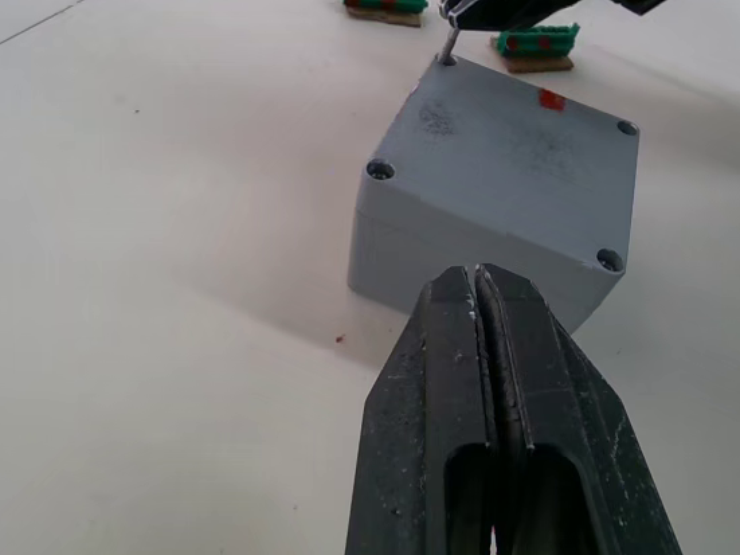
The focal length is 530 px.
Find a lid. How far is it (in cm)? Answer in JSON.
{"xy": [520, 155], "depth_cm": 14.7}
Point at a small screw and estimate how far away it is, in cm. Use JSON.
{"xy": [446, 54], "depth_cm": 15.6}
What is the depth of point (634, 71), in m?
0.29
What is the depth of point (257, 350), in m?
0.15
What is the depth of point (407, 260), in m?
0.15
